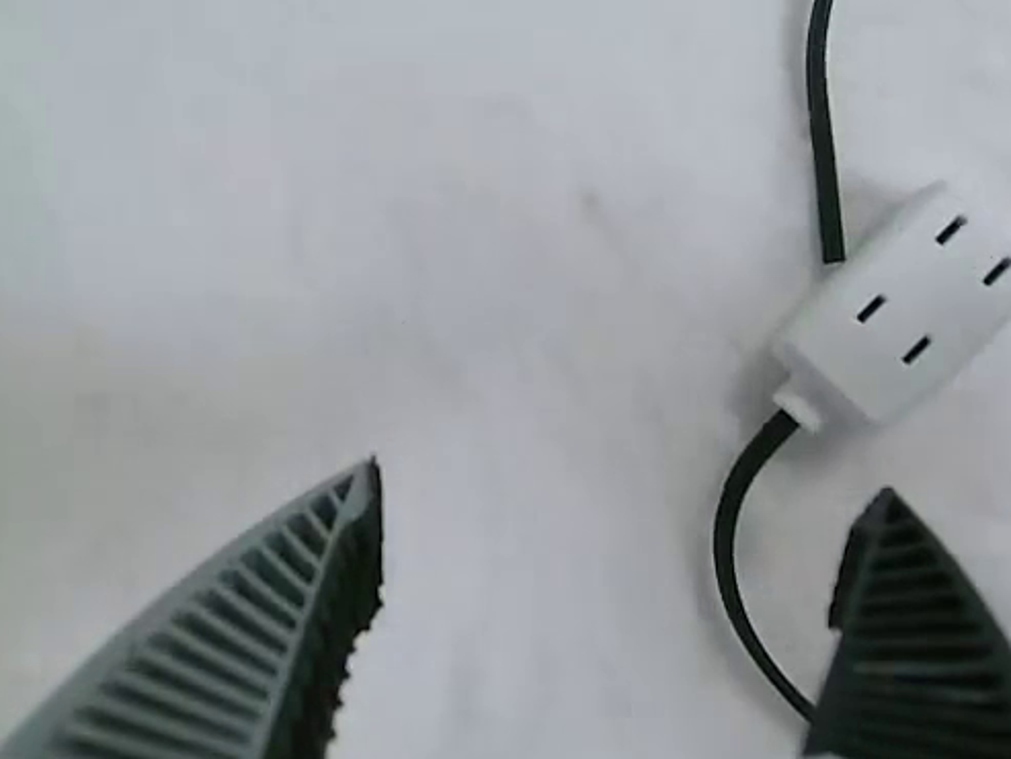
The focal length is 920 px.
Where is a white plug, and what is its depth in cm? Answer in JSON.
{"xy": [923, 294], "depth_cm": 20.0}
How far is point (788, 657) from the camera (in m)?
0.204
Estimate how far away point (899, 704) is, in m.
0.090
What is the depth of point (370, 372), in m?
0.217
